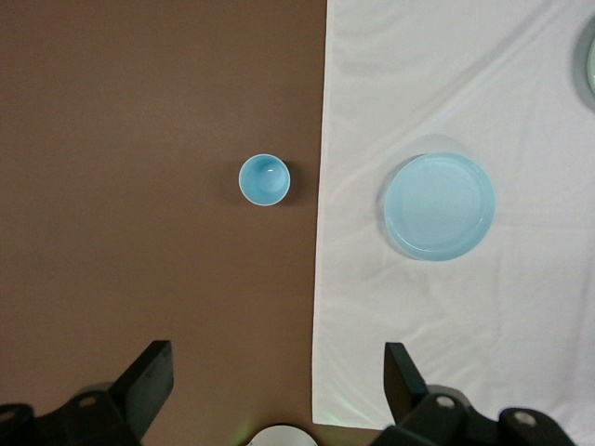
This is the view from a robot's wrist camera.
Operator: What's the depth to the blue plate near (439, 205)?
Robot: That's 60.9cm.
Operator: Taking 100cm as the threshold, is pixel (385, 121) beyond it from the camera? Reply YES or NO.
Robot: NO
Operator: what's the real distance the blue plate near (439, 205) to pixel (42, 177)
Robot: About 68.9cm, straight-line.
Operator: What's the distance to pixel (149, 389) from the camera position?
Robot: Close to 12.8cm.
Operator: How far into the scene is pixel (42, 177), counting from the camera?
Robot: It's roughly 62.5cm from the lens.
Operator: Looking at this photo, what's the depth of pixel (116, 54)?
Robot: Its depth is about 58.5cm.
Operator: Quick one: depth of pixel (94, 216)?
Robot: 63.4cm from the camera.
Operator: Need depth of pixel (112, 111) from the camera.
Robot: Its depth is about 60.1cm.
